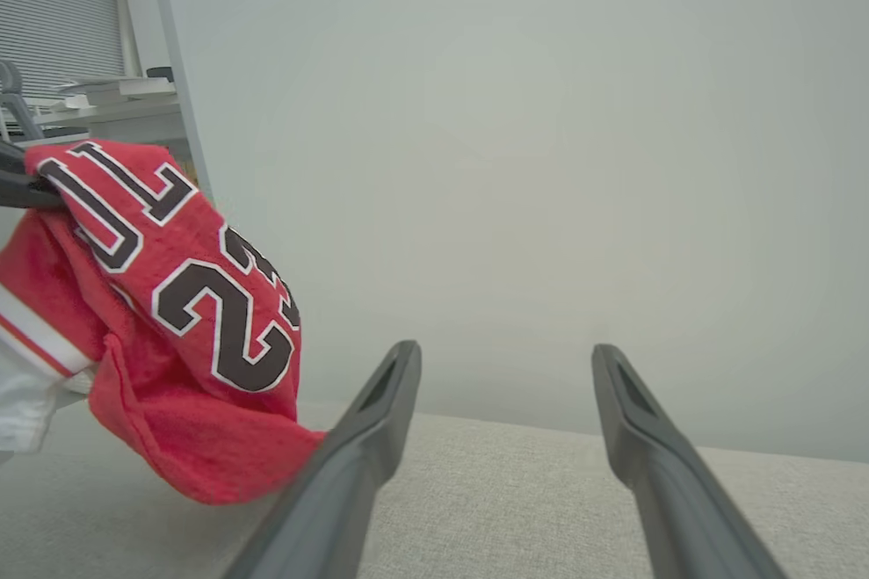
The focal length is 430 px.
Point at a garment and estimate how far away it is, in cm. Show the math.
Position in the image: (185, 334)
Edge pixels: (123, 143), (126, 443)
Size in pixels = sqrt((126 - 123)^2 + (443 - 143)^2) = 300 px
True size ≈ 15.6 cm
Distance = focal length * true size / size in pixels = 430 * 15.6 / 300 = 22.4 cm
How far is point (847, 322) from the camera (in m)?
0.495
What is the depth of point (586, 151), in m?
0.516
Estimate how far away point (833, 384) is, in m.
0.523
